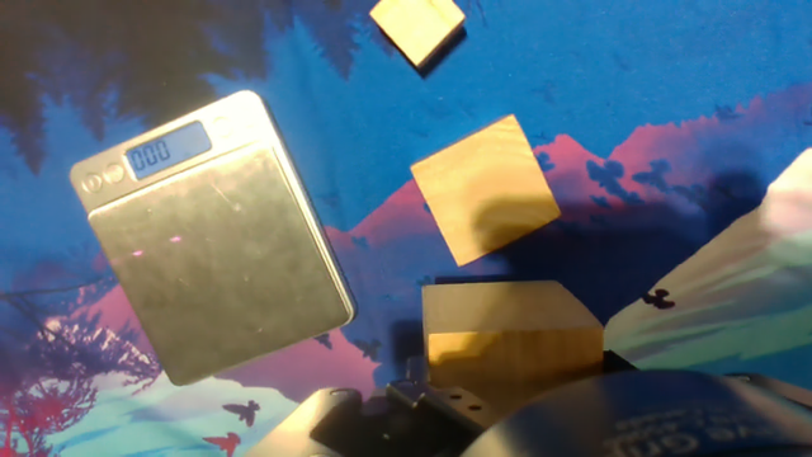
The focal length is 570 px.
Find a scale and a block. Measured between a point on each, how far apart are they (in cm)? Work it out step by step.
Scale: at (201, 217), depth ≈ 28.5 cm
Block: at (480, 182), depth ≈ 23.9 cm
Difference across the image ≈ 13.4 cm
Depth difference = 28.5 − 23.9 = 4.6 cm
Distance = √(difference across the image² + depth difference²) = √(13.4² + 4.6²) = 14.2 cm
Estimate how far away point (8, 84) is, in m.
0.291
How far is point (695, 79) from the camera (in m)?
0.275
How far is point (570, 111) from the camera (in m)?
0.281
